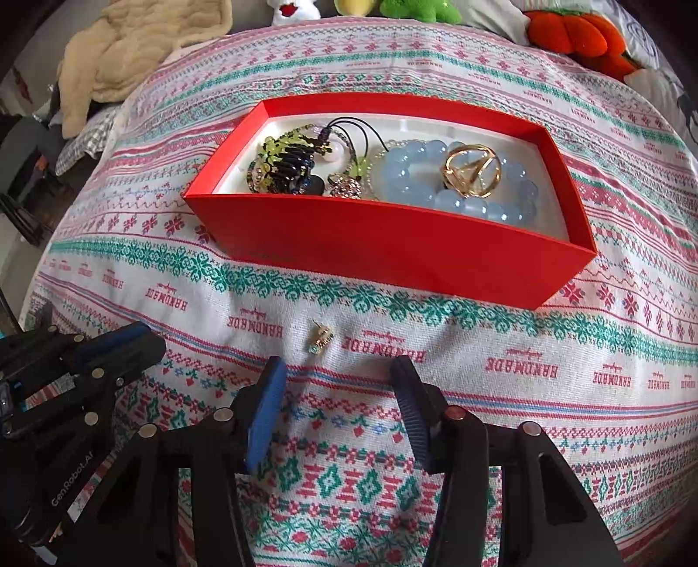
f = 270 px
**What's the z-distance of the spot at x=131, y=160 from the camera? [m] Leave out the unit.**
0.223

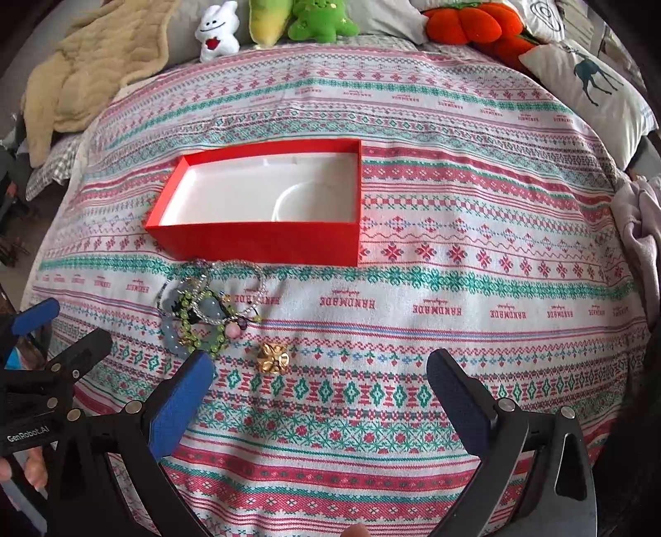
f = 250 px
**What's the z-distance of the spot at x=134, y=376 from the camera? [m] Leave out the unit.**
0.174

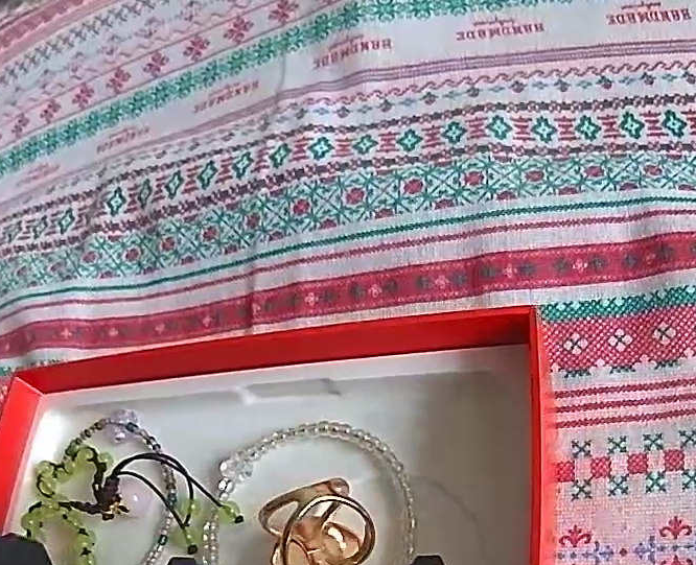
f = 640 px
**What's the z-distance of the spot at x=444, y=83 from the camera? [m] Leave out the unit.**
0.280

